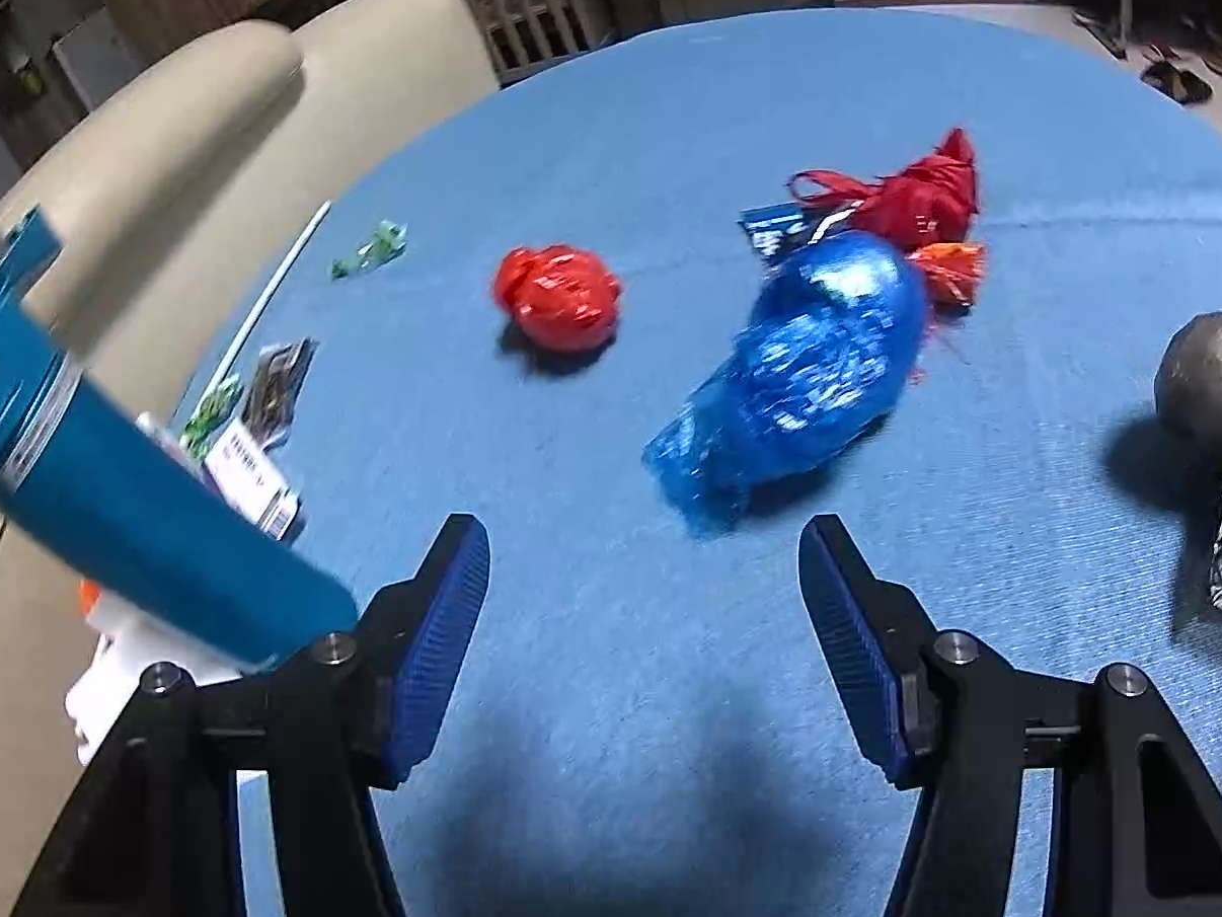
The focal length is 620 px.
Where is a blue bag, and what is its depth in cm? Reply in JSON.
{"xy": [802, 370], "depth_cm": 19.7}
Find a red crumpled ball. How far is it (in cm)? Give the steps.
Position in the image: (557, 296)
Edge pixels: (492, 289), (620, 310)
Span in pixels = √((620 - 492)² + (310 - 289)²) = 130 px
Actual span ≈ 6.3 cm
Depth = focal length · actual span / span in pixels = 620 · 6.3 / 130 = 30.0 cm
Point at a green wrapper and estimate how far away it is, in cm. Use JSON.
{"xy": [371, 249], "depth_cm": 46.1}
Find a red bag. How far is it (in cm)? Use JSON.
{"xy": [914, 194], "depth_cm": 24.7}
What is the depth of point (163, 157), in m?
0.418
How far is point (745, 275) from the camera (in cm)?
32.0
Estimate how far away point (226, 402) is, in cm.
39.1
